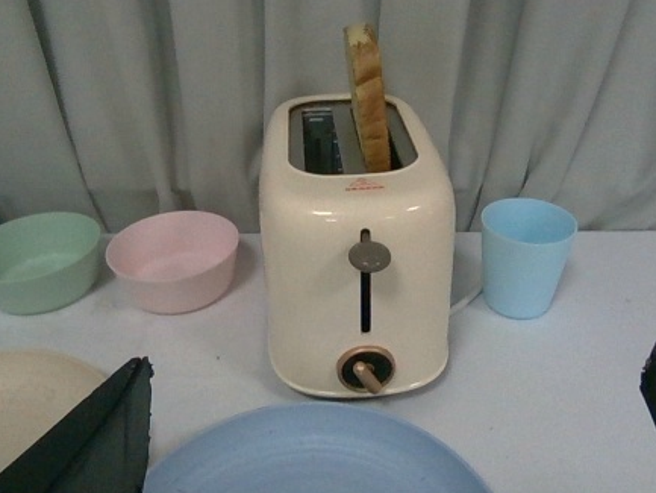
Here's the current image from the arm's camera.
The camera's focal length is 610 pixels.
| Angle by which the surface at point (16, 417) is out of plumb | 85 deg |
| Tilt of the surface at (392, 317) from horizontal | 89 deg |
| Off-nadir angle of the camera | 58 deg |
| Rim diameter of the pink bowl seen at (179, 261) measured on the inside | 10.5 centimeters |
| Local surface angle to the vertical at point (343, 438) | 46 deg |
